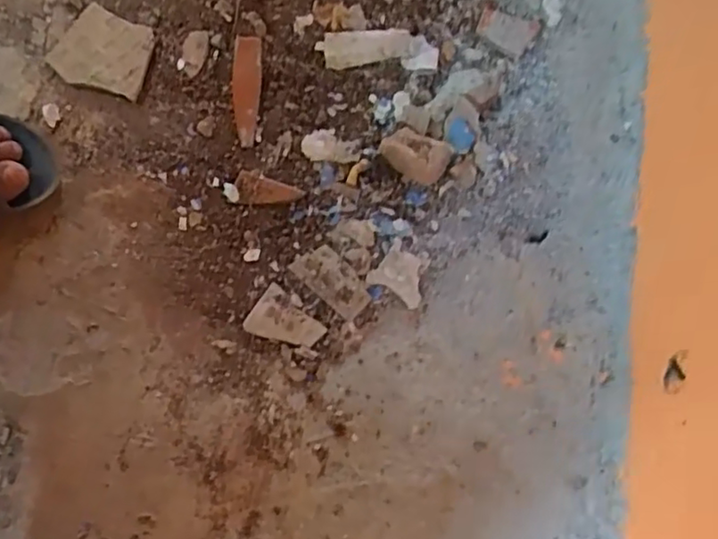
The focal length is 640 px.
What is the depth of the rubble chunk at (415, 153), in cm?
53.4
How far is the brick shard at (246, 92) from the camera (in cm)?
55.3
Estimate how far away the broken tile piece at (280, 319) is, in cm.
51.3
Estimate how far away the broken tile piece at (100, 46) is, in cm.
56.8
